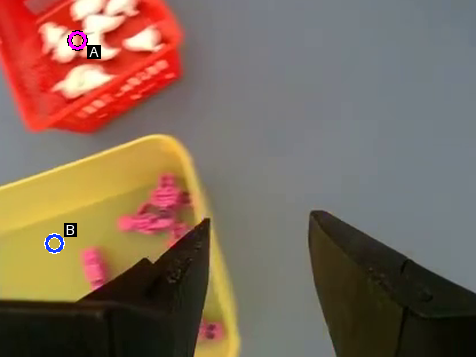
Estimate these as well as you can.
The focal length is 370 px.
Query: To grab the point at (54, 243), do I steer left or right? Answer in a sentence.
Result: It's left for the point at (54, 243).
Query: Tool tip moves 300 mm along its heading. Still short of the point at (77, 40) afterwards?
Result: no
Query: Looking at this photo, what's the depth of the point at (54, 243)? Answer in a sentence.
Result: I'd say 266 mm.
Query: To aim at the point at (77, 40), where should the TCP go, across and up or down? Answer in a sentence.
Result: Shift it 124 mm left and 48 mm up.
